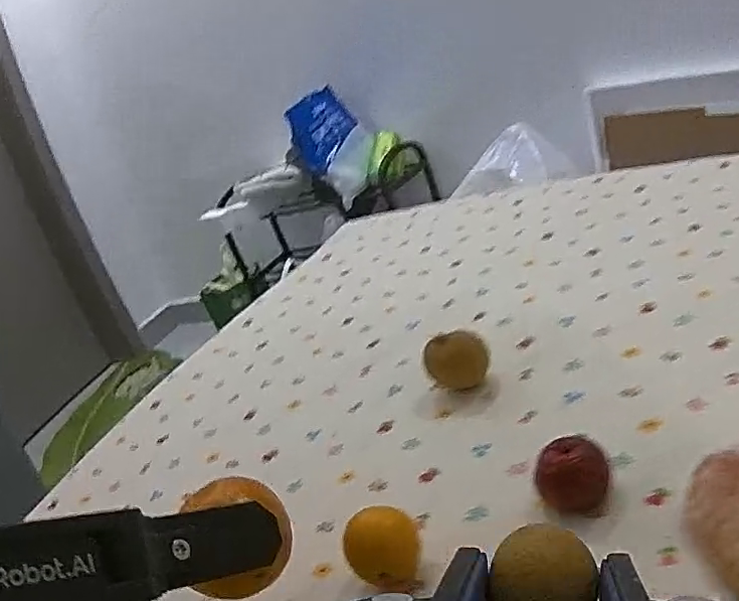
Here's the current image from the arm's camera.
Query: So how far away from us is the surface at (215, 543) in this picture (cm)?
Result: 16.3 cm
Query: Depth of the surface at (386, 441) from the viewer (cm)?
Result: 30.9 cm
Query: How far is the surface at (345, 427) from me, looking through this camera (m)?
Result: 0.331 m
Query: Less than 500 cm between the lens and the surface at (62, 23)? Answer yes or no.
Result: yes
